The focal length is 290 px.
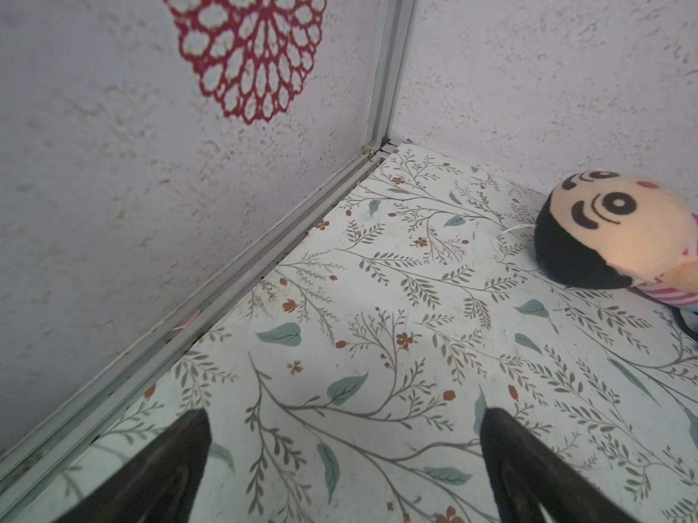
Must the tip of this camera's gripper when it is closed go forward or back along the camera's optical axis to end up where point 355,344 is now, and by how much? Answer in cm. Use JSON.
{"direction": "forward", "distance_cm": 12.7}

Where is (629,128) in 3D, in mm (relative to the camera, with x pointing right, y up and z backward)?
(325, 145, -330)

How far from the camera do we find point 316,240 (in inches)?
11.40

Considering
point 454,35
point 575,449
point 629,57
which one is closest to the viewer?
point 575,449

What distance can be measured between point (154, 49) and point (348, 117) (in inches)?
10.19

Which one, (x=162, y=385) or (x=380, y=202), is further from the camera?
(x=380, y=202)

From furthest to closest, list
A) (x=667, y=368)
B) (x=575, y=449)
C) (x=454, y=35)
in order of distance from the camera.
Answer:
(x=454, y=35) → (x=667, y=368) → (x=575, y=449)

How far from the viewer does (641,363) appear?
22.9 cm

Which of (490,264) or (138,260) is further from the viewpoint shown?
(490,264)

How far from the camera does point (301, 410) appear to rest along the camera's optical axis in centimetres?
19.0

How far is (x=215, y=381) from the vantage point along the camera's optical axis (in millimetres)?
198

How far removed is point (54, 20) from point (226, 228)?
17.4cm

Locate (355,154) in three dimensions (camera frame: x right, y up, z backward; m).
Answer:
(0.010, 0.151, -0.441)

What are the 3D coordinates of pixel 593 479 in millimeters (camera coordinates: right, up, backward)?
(151, -125, -177)

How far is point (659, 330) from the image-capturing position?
0.826 feet

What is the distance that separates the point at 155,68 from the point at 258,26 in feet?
0.30

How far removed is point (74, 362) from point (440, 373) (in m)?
0.27

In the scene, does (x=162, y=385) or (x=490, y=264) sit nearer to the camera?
(x=162, y=385)

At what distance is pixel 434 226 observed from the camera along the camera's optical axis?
31.7 cm

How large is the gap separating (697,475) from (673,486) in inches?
0.83

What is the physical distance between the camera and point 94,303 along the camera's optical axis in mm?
217

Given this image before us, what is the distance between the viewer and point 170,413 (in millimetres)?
184

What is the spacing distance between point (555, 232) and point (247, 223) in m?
0.30

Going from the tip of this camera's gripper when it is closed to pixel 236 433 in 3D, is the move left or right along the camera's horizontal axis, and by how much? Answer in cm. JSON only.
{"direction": "left", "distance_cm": 7.0}

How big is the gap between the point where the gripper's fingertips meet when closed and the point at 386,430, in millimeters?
107

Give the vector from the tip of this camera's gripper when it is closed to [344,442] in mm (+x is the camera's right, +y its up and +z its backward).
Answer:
(-5, -55, -85)

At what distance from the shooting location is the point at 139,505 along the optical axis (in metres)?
0.07
